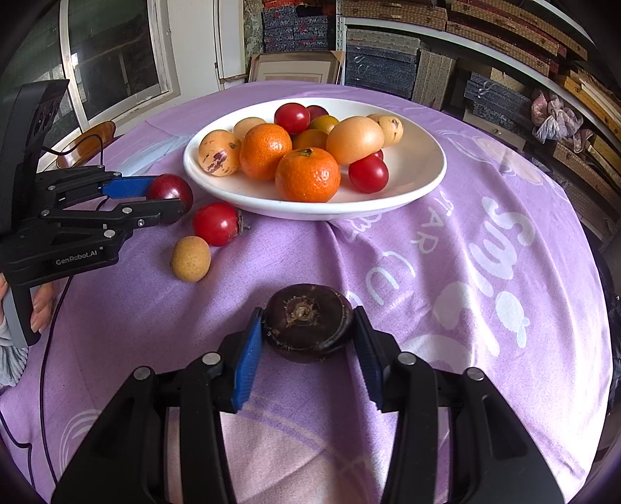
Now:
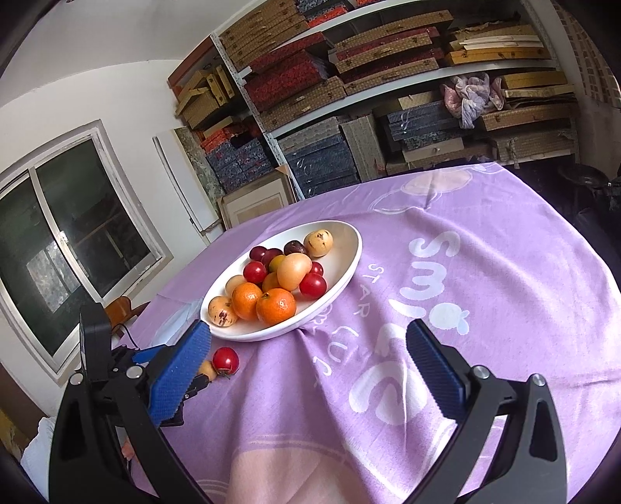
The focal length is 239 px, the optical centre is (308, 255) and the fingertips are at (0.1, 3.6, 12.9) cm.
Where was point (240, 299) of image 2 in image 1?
[258, 141]
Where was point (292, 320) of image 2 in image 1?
[327, 208]
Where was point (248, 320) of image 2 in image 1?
[254, 178]
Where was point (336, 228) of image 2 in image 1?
[410, 128]
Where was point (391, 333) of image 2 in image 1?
[466, 301]
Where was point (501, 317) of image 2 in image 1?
[549, 349]
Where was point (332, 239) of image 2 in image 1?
[402, 135]
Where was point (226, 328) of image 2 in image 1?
[214, 177]
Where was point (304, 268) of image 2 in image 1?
[377, 144]
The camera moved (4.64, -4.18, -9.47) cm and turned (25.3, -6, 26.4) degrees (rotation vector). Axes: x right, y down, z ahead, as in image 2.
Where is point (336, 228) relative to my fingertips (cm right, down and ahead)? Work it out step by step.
In image 1: (410, 128)
Lens distortion: noticeable, but triangulation still works here
With the camera's turn undone = (410, 128) rotated by (-25.3, 6, -26.4) degrees = (384, 206)
Disparity in x = 384 − 336 = 48 px
Pixels from centre = 384 − 308 = 76 px
Depth = (focal length × move right − pixels from centre × move ahead) ÷ disparity = (239 × 4.64 − 76 × (-9.47)) ÷ 48 = (1108.96 − (-719.72)) ÷ 48 = 1828.68 ÷ 48 = 38.1 cm
Right of the camera ≈ 4.6 cm
Down from the camera ≈ -4.2 cm
From the fingertips = (right, down, depth) − fingertips = (4.6, -4.2, 38.1) − (0.1, 3.6, 12.9) = (4.5, -7.8, 25.2) cm
Between the fingers? no
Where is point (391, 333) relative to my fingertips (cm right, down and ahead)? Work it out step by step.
In image 1: (466, 301)
Lens distortion: too large to triangulate
Estimated depth ≈ 18.9 cm
Right of the camera ≈ 7.2 cm
Down from the camera ≈ 6.8 cm
From the fingertips = (right, down, depth) − fingertips = (7.2, 6.8, 18.9) − (0.1, 3.6, 12.9) = (7.1, 3.2, 6.0) cm
Between the fingers? no
